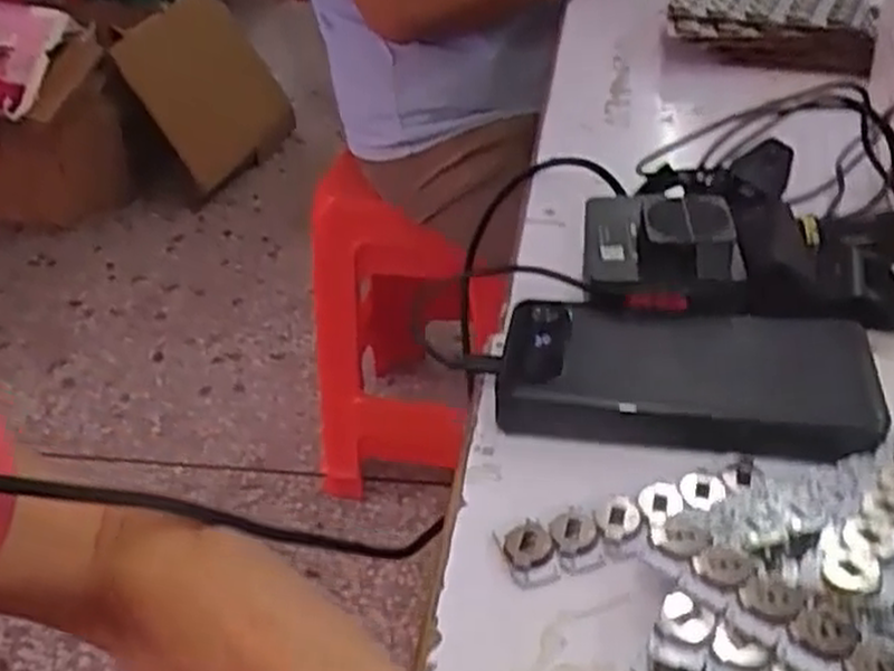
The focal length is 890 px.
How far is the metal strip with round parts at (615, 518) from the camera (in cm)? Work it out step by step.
Edge pixels: (501, 554), (762, 476)
True size ≈ 10.2 cm
Apparent size = sqrt((762 - 501)^2 + (554 - 476)^2) = 272 px
Depth = focal length * true size / apparent size = 890 * 10.2 / 272 = 33.4 cm
